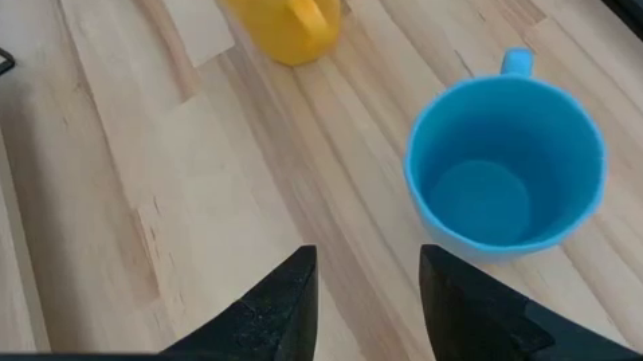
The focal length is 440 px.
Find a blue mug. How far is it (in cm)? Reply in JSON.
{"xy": [506, 155], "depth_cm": 27.2}
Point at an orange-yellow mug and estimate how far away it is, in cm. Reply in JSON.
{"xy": [286, 18], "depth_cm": 28.8}
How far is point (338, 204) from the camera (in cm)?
31.0
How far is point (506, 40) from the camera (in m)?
0.325
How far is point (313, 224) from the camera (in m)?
0.308
